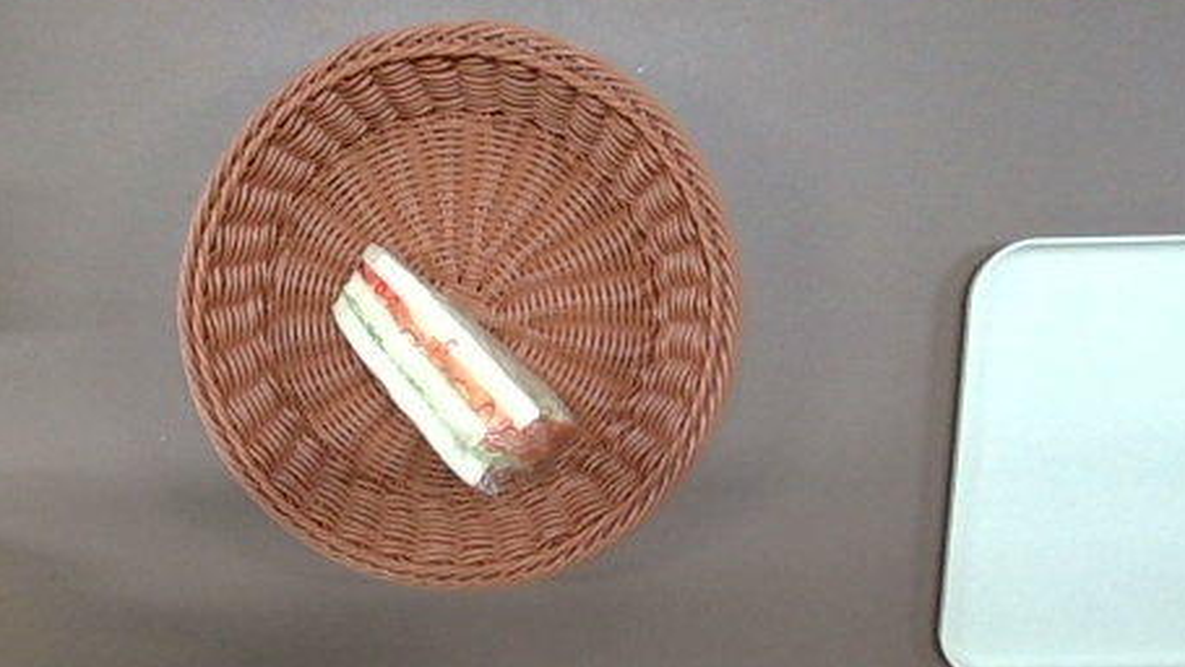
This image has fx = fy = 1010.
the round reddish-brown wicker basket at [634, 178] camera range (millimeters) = 530
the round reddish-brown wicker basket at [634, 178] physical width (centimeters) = 29.0
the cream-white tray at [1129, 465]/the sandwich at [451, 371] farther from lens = cream-white tray
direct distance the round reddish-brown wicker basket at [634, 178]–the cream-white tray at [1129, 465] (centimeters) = 34.1
